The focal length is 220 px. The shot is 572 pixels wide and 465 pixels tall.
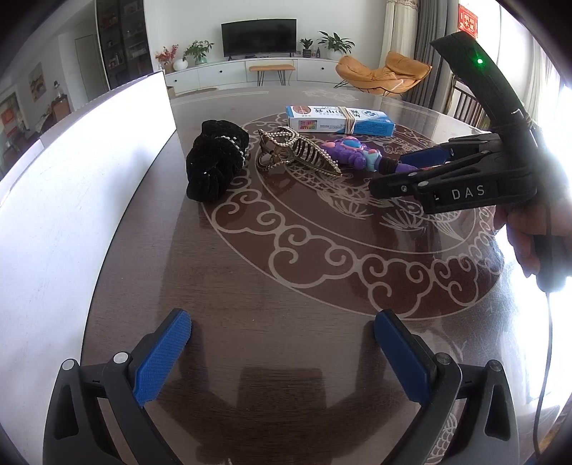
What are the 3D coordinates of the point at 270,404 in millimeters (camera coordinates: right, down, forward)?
(-5, 77, 89)

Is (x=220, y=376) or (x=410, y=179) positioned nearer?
(x=220, y=376)

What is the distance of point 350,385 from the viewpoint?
9.4cm

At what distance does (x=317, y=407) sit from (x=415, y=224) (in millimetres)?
153

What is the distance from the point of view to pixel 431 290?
0.123 m

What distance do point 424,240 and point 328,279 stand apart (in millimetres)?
90

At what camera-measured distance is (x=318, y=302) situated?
122 millimetres

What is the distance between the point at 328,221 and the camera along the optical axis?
15.8 cm

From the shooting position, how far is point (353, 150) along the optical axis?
18.3 cm

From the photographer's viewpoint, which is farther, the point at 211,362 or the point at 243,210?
the point at 243,210

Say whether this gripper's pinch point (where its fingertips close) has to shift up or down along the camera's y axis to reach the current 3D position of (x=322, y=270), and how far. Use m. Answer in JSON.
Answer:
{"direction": "up", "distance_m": 0.021}

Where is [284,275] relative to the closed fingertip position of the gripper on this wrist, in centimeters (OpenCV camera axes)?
(0.3, -1.8, 0.2)

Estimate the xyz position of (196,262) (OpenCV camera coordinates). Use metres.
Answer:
(-0.055, 0.009, 0.138)

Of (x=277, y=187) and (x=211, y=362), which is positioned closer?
(x=211, y=362)

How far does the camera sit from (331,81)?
201.1cm

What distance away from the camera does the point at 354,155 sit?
7.13 inches

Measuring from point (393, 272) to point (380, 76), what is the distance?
1.896 metres

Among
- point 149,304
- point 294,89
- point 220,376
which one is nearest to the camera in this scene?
point 220,376

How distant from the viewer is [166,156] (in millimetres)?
226

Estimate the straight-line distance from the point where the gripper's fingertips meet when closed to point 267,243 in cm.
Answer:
4.2

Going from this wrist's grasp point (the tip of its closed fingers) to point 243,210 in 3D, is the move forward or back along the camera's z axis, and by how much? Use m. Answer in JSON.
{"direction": "forward", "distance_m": 0.035}

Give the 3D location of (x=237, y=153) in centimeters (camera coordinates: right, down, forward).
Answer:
(-3.4, -7.5, 16.1)

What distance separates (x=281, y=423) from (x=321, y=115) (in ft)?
0.956

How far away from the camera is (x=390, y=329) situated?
0.296 ft

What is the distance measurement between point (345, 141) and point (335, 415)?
0.717 feet

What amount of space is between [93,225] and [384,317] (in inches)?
8.05

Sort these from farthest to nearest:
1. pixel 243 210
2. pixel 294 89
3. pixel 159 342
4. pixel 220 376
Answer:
pixel 294 89
pixel 243 210
pixel 220 376
pixel 159 342
